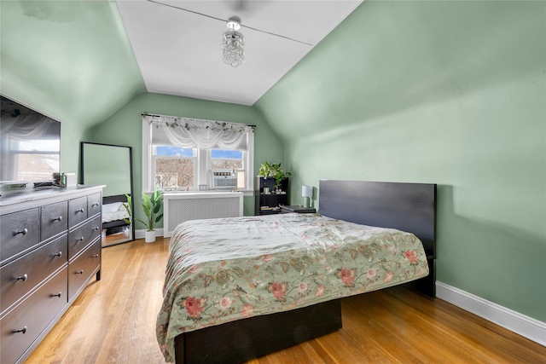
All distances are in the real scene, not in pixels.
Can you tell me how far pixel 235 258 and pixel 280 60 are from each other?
8.54 ft

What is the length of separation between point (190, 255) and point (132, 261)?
6.79ft

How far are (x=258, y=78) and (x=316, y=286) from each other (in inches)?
121

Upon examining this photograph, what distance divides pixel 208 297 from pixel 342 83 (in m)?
2.74

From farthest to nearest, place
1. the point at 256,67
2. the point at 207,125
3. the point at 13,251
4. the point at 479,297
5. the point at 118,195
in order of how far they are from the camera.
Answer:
the point at 207,125, the point at 118,195, the point at 256,67, the point at 479,297, the point at 13,251

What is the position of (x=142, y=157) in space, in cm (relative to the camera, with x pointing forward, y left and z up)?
(419, 238, 45)

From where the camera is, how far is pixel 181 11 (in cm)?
214

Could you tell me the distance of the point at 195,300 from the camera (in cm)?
126

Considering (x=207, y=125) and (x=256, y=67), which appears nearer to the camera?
(x=256, y=67)

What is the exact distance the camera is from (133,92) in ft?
12.6

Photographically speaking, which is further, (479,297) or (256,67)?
(256,67)

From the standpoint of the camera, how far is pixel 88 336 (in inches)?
64.2

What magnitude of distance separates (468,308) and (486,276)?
329mm

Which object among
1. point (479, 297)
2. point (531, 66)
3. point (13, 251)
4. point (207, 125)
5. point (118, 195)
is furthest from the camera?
point (207, 125)

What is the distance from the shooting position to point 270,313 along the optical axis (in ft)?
4.66

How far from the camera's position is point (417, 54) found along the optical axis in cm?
205

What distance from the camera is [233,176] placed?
16.2ft

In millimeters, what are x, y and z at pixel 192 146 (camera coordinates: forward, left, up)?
(4484, 1572, 698)

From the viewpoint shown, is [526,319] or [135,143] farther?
[135,143]

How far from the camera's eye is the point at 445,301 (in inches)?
83.9

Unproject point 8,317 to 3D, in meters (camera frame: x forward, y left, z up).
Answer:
(1.17, 1.34, -0.69)

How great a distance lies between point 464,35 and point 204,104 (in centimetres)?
402

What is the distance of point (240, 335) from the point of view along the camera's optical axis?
1.42m
